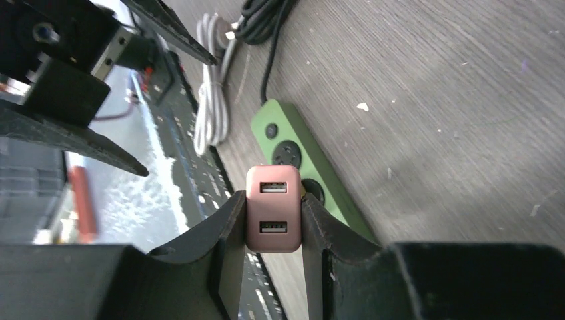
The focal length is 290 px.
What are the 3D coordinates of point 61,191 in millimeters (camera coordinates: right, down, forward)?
(-700, 91, 918)

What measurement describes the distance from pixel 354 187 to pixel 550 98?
0.15m

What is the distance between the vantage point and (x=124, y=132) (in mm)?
599

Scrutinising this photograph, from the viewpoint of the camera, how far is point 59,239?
879 millimetres

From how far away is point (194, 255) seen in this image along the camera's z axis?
6.9 centimetres

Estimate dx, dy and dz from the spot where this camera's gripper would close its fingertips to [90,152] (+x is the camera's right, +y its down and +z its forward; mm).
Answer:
(-123, -25, 41)

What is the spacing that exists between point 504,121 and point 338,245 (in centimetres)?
18.6

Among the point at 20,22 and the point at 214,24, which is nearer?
the point at 20,22

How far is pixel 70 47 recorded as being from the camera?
0.20 m

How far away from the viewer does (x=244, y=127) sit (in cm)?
36.4

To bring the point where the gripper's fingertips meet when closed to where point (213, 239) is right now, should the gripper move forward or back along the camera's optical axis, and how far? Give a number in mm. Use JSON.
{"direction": "back", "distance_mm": 64}

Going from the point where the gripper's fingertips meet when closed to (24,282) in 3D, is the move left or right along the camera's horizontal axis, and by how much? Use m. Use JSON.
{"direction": "left", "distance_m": 0.025}

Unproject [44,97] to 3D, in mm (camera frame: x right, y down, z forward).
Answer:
(-164, -46, 200)

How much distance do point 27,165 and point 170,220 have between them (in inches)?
30.89

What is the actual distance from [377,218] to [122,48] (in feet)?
0.84

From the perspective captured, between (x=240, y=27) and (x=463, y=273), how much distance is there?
14.14 inches

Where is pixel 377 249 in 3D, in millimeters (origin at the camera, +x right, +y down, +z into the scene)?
(26, 22, 75)

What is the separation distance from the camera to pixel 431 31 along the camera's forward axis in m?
0.23

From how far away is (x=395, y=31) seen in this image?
244 mm

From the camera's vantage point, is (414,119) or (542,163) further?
(414,119)

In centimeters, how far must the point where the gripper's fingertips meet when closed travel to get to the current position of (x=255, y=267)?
21.8

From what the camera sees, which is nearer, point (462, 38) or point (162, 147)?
point (462, 38)

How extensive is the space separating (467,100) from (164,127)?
17.22 inches

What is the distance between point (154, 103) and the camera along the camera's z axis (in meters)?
0.51

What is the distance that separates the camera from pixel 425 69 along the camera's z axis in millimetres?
227

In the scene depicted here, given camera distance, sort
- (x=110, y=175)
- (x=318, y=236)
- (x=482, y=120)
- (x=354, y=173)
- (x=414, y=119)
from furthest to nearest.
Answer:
(x=110, y=175) > (x=354, y=173) > (x=414, y=119) > (x=482, y=120) > (x=318, y=236)

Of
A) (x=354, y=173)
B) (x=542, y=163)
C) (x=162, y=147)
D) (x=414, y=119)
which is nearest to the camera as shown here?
(x=542, y=163)
